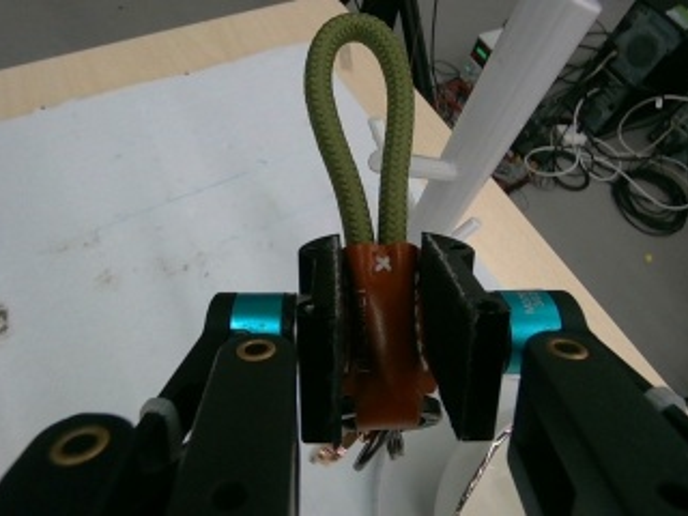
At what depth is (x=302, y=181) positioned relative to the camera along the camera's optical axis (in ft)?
1.302

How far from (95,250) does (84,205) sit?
4.2 centimetres

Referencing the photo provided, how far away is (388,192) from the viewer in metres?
0.100

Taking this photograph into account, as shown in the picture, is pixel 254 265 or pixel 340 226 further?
pixel 340 226

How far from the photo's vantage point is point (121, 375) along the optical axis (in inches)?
11.80

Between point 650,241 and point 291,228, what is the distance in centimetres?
124.4

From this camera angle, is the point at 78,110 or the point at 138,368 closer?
the point at 138,368

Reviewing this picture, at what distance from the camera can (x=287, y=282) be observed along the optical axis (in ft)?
1.145

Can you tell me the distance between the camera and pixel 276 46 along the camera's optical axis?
0.479 meters

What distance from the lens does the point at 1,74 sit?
0.420 meters

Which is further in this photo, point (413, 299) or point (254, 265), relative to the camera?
point (254, 265)

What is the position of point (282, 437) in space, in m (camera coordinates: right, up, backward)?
(-0.007, -0.020, -0.052)

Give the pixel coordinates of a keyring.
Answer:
(383, 323)

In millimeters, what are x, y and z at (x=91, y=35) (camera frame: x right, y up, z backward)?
(-764, 673, -1383)

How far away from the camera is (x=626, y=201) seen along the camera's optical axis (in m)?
1.315

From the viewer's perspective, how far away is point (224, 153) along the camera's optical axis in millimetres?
398

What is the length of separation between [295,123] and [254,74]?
0.241 ft

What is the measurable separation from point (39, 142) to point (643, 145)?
5.184 ft

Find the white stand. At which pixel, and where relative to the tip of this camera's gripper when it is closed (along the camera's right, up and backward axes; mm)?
[512, 108], offset (48, 54, -38)
